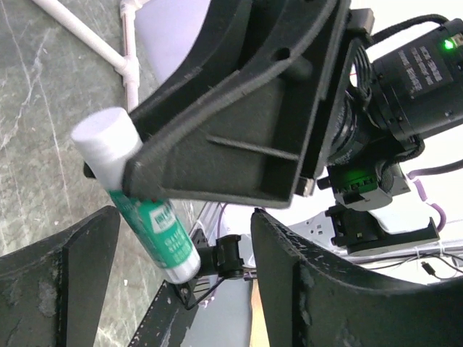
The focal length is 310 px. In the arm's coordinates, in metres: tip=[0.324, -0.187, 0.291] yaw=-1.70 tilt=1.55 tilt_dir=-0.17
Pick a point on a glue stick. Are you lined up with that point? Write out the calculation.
Glue stick: at (106, 140)
Going straight down, the gripper lands at: (183, 212)
Offset right in the picture ~ -0.063 m
Offset up in the picture ~ -0.011 m, ignoring height (the point only appears above the landing spot because of the viewpoint)
Picture right, in the arm's axes = (cos(yaw), sin(yaw)) = (cos(-1.70), sin(-1.70)) = (-0.129, -0.992)
Picture up, in the arm's axes = (-sin(yaw), cos(yaw)) = (0.992, -0.129)
Move = offset right * picture right + offset up * picture up = -0.063 * (-0.129, -0.992) + (-0.011) * (0.992, -0.129) = (-0.003, 0.064) m
Goal = tip + move = (0.324, -0.187) + (-0.003, 0.064) = (0.321, -0.123) m
Distance to move = sqrt((-0.003)**2 + 0.064**2) = 0.064 m
Lined up (within 0.02 m)? 0.064 >= 0.02, so no
